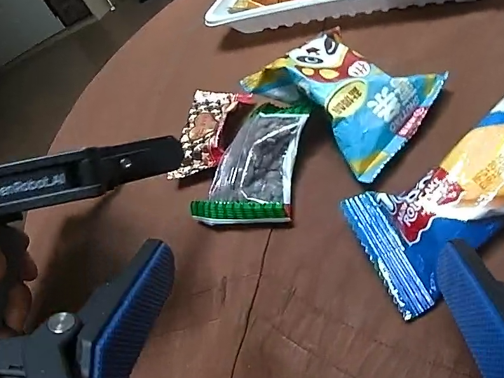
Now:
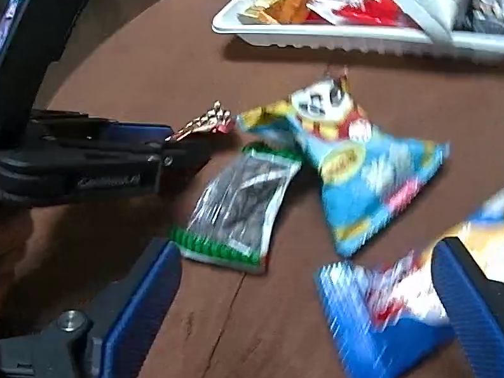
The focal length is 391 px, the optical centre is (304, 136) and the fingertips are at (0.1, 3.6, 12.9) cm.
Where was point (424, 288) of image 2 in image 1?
[451, 195]
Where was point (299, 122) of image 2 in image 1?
[299, 70]
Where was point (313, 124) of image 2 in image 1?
[313, 70]
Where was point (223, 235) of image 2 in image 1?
[244, 194]
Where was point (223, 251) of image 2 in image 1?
[247, 210]
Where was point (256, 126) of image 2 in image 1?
[259, 87]
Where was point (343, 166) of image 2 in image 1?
[348, 101]
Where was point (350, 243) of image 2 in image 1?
[369, 172]
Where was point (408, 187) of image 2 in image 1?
[416, 115]
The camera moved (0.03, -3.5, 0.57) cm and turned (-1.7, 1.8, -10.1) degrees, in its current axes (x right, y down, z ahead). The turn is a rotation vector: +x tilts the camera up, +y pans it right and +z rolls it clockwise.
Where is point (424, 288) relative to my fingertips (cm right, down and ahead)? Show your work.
In image 1: (451, 195)
Lens distortion: too large to triangulate
Depth: about 14.2 cm
Right of the camera: about 4.8 cm
Down from the camera: about 6.0 cm
Offset = (right, down, depth) - fingertips = (4.8, 6.0, 14.2) - (0.1, 3.6, 12.9) = (4.7, 2.4, 1.3) cm
Would closing now pinch that exact spot? no
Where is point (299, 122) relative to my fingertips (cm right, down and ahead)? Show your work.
In image 1: (299, 70)
Lens distortion: small
Without the rotation = (299, 70) rotated by (1.7, -1.8, 10.1) degrees = (299, 57)
Parallax in y = 57 - 122 = -65 px
Pixels from centre = 57 - 136 = -79 px
Depth = (focal length * move down - pixels from centre * move ahead) / parallax = (391 * (-3.5) - (-79) * 0.57) / (-65) = (-1368.5 - (-45.03)) / (-65) = -1323.47 / (-65) = 20.4 cm
Right of the camera = (x - centre x) * depth / focal length = (299 - 304) * 20.4 / 391 = -0.3 cm
Down from the camera = (y - centre y) * depth / focal length = (122 - 136) * 20.4 / 391 = -0.7 cm
Offset = (right, down, depth) - fingertips = (-0.3, -0.7, 20.4) - (0.1, 3.6, 12.9) = (-0.4, -4.3, 7.5) cm
Would closing now pinch that exact spot? no
